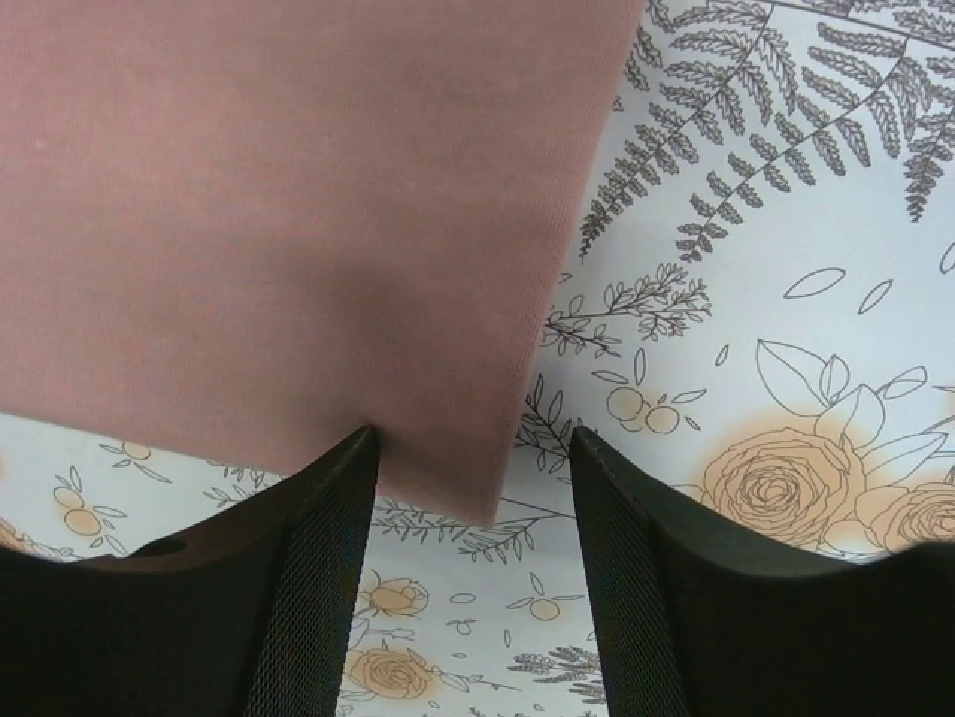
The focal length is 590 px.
Prompt: Which way must you shift to be aligned with the pink cloth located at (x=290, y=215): left or right?
Response: left

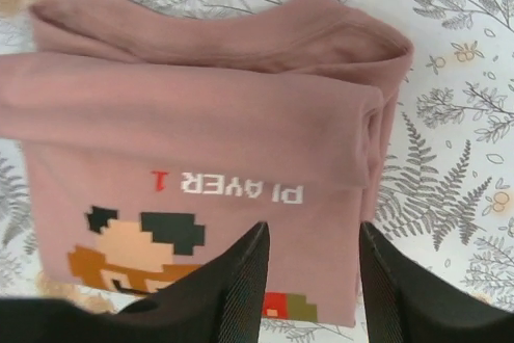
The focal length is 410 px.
Prompt: Which way must you shift to be aligned with the pink cloth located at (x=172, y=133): left or right?
Response: left

